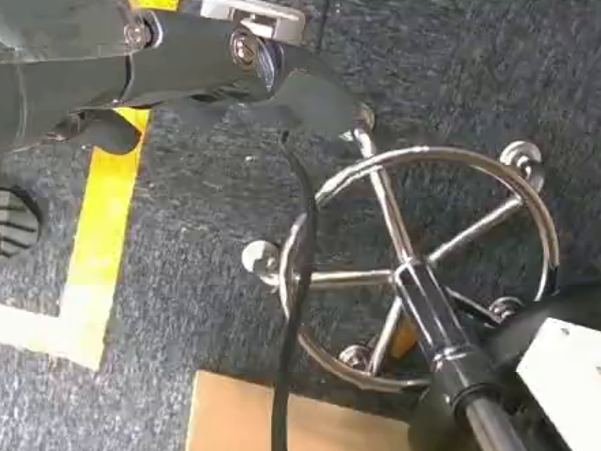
So how far away from us is the spot at pixel (586, 350) in this picture? Answer in a sentence. -> The depth at the spot at pixel (586, 350) is 12.7 centimetres.
Could you tell me how far apart the spot at pixel (551, 394) and the spot at pixel (586, 229) really are? Answer in a sentence. -> Measured in 3D, the distance from the spot at pixel (551, 394) to the spot at pixel (586, 229) is 73.8 centimetres.
whats closer to the camera the spot at pixel (177, 322) or the spot at pixel (551, 394)
Answer in a sentence. -> Comparing the spot at pixel (177, 322) and the spot at pixel (551, 394), the smaller distance from the camera belongs to the spot at pixel (551, 394).
What distance is the spot at pixel (251, 406) from the camera at? Answer in a sentence. -> The camera is separated from the spot at pixel (251, 406) by 78.5 centimetres.
In this picture, how far from the camera is the spot at pixel (91, 161)? Answer in a sentence. -> The z-distance from the camera to the spot at pixel (91, 161) is 69.9 centimetres.
